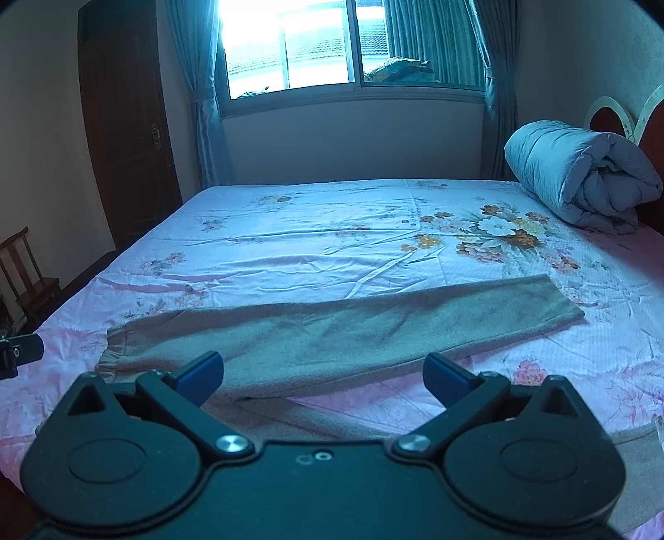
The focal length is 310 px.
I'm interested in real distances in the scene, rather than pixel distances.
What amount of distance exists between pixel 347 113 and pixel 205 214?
999 millimetres

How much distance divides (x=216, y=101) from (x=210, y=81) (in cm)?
14.3

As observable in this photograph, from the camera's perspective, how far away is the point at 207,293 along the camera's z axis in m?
0.625

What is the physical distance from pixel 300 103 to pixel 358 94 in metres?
0.332

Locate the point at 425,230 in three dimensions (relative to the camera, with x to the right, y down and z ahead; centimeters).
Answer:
(26.3, -13.7, 77.3)

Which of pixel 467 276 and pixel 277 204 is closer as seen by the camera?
pixel 467 276

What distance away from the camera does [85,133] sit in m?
1.689

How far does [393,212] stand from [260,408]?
72.5cm

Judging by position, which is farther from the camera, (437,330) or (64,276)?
(64,276)

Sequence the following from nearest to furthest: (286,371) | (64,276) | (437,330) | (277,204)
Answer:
(286,371) → (437,330) → (277,204) → (64,276)

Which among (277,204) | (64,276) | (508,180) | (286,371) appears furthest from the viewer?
(64,276)

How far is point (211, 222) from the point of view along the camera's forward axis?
1.022 metres

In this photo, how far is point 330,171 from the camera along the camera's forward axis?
169.5 centimetres

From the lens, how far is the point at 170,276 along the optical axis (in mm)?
707

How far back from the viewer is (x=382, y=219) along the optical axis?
863 millimetres

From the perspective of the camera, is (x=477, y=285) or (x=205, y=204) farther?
(x=205, y=204)

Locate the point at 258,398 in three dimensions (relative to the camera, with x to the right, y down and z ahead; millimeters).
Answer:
(-82, 144, 364)

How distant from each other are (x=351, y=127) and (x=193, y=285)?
4.388ft

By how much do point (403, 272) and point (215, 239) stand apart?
0.567 metres

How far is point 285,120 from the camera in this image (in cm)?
158.9

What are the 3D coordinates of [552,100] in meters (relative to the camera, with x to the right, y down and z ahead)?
(1.313, -1.048, 1.180)

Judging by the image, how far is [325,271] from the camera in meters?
0.644

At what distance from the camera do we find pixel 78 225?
1.815 meters
